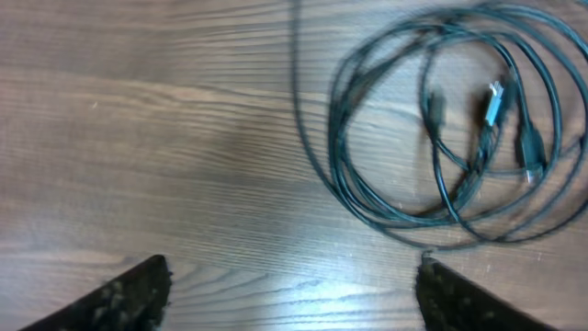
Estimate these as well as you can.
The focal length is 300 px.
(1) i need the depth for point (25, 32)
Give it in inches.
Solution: About 10 in.
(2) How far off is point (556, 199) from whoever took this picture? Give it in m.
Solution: 0.25 m or so.
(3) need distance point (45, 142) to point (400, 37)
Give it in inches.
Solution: I get 12 in.
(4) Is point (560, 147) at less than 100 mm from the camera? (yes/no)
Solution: no
